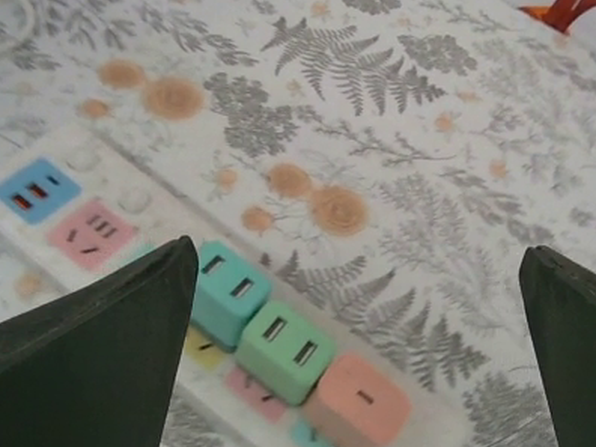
**Question:** Which of the white power strip at [128, 193] and the salmon plug at [358, 401] has the smaller distance to the fingertips?
**Answer:** The salmon plug.

